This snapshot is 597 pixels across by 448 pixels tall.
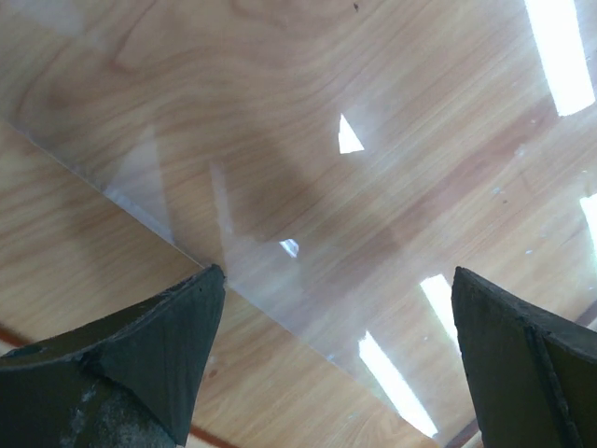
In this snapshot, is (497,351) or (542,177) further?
(542,177)

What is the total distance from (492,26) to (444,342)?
0.464 feet

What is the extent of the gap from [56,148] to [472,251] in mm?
165

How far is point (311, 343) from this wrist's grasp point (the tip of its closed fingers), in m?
0.04

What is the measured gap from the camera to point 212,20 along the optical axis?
0.13 metres

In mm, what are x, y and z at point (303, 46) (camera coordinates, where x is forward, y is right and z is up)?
(136, 2, 60)

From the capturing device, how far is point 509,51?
15.0cm

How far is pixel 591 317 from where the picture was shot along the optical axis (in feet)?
0.69

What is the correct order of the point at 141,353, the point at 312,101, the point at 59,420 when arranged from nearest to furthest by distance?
the point at 59,420 → the point at 141,353 → the point at 312,101

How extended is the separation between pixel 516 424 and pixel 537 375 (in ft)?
0.06

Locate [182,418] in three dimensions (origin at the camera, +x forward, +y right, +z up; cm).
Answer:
(11.5, -3.2, -5.4)

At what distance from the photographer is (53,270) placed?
0.14 metres

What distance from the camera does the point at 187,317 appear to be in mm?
118

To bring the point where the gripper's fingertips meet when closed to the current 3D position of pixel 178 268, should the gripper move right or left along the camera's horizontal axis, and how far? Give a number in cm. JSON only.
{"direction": "left", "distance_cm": 5.7}

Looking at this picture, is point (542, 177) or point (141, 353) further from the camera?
point (542, 177)

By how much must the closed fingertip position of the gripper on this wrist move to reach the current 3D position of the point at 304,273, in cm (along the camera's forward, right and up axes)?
(1.5, -1.1, -0.1)

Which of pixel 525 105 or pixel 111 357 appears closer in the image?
pixel 111 357

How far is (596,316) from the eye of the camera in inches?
8.28

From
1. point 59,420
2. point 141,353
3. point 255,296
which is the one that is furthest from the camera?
point 255,296

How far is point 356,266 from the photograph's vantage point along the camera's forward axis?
0.551 feet

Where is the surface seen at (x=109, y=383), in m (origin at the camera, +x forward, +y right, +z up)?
(0.079, -0.035, -0.030)

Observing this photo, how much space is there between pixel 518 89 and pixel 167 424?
0.559ft

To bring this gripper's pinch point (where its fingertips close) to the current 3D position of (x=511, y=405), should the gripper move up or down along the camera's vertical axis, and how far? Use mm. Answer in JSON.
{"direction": "down", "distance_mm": 25}

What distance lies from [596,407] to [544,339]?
1.9 centimetres

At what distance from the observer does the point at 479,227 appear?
6.87 inches

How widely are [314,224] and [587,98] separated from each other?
0.13 metres

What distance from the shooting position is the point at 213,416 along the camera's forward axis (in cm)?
17.8
